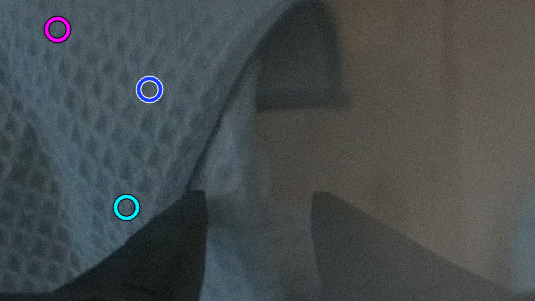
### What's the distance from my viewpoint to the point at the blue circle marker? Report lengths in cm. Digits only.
11.2

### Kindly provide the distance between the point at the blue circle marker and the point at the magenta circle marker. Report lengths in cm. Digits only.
4.0

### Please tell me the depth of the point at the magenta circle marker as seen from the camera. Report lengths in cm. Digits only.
12.2

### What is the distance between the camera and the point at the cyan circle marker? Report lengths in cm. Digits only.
11.5

